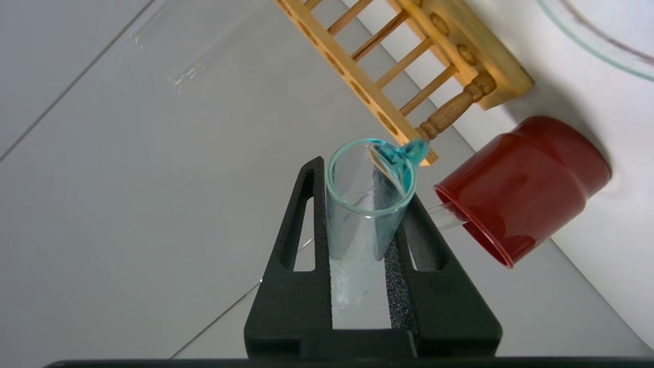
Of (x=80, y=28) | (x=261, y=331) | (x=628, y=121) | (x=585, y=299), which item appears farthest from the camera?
(x=80, y=28)

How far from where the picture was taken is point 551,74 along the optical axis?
19.6cm

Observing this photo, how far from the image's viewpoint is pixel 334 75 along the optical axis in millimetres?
443

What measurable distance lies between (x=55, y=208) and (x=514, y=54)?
2.071 feet

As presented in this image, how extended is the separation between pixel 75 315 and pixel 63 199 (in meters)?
0.188

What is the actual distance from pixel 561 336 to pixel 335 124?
42.1 centimetres

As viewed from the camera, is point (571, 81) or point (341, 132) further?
point (341, 132)

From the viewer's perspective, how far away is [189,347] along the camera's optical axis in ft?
1.670

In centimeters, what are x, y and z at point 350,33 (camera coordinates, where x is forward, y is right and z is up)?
(43.5, 3.5, 19.5)

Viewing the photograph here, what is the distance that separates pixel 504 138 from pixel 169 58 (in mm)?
442

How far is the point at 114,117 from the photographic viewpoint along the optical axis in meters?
0.486

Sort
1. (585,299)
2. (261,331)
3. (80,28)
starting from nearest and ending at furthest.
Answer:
(261,331) < (585,299) < (80,28)

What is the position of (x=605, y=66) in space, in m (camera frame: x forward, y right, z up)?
(0.161, 0.139, 0.057)

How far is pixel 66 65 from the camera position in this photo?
0.484 m

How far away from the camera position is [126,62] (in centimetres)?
47.5

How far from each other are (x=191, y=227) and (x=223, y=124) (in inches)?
6.32

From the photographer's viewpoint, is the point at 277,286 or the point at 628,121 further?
the point at 628,121

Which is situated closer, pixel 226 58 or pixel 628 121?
pixel 628 121

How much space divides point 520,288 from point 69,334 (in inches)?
27.18

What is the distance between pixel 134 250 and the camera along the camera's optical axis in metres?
0.504

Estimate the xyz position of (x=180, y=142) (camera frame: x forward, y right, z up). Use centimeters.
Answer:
(47.9, -20.9, 5.7)

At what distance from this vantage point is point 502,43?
0.702 feet

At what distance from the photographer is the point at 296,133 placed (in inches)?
18.01
